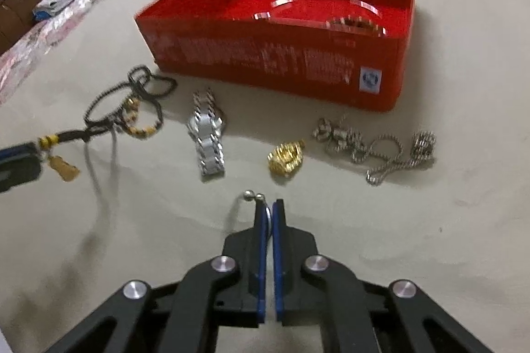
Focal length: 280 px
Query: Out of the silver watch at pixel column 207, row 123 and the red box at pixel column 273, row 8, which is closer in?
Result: the silver watch
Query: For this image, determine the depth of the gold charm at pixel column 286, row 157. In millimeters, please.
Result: roughly 185 millimeters
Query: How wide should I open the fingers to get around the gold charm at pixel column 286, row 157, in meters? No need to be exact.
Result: roughly 0.02 meters
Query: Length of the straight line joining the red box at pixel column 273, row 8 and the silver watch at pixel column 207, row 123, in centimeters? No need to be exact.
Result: roughly 19 centimeters
